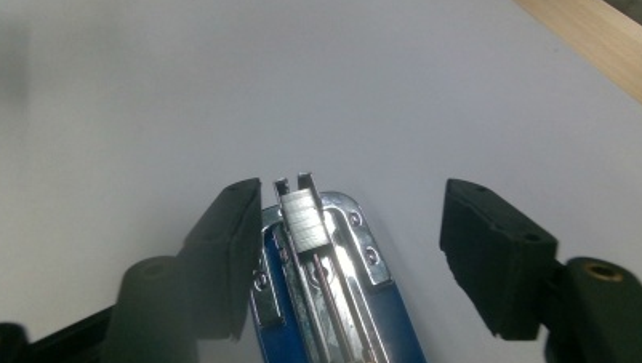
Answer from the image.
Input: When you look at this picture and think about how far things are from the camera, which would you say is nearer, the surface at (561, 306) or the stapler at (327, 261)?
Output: The surface at (561, 306).
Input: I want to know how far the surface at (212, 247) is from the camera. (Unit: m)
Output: 0.069 metres.
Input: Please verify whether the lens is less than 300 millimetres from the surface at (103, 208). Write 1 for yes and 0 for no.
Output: 1
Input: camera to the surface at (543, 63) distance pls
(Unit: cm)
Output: 22.0 centimetres.
